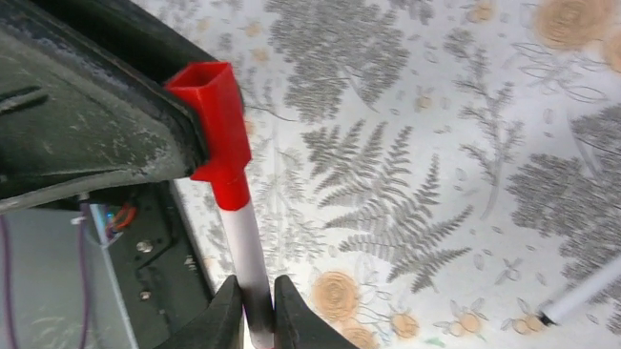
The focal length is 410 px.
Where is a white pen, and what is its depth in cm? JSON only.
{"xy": [565, 309], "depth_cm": 23.7}
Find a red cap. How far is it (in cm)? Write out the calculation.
Location: (202, 85)
Edge pixels: (195, 63), (235, 209)
Size in pixels = sqrt((235 - 195)**2 + (209 - 63)**2) = 151 px
True size ~ 3.4 cm
Depth = focal length * true size / size in pixels = 410 * 3.4 / 151 = 9.2 cm
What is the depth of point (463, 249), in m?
0.28
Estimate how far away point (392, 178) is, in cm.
30.5
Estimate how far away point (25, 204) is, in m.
0.11
